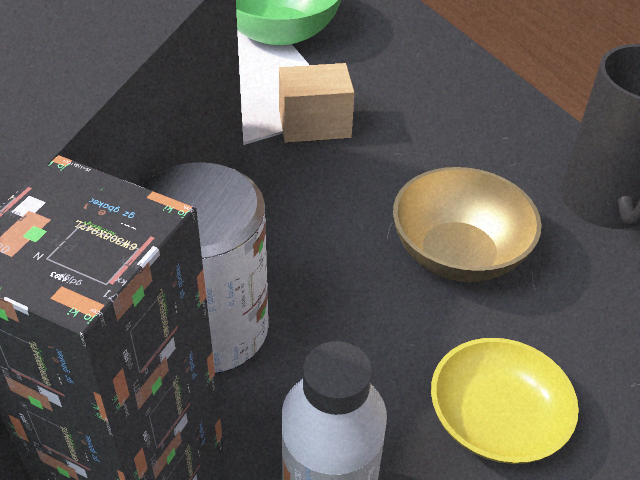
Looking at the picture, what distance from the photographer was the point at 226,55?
52.6 cm

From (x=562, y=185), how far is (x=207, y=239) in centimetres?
31.0

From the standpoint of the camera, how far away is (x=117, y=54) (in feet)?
1.427

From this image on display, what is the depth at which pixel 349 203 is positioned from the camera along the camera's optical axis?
608 mm

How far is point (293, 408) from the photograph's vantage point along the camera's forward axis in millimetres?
378

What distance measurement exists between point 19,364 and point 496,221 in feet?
1.186

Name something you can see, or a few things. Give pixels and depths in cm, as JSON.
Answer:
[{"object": "block", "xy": [316, 102], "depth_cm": 62.6}]

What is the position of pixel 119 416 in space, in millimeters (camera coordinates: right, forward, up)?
(-78, 323, -69)

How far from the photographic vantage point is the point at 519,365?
0.499 meters

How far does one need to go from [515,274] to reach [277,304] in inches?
6.42

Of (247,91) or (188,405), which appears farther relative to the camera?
(247,91)

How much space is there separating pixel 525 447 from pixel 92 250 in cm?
28.0

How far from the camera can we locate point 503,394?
0.491 m

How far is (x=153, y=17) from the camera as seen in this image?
461mm

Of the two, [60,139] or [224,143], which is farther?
[224,143]

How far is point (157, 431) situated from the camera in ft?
1.186

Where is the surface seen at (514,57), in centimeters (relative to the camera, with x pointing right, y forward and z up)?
(51.4, 219.6, 48.3)

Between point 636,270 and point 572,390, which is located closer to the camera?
point 572,390
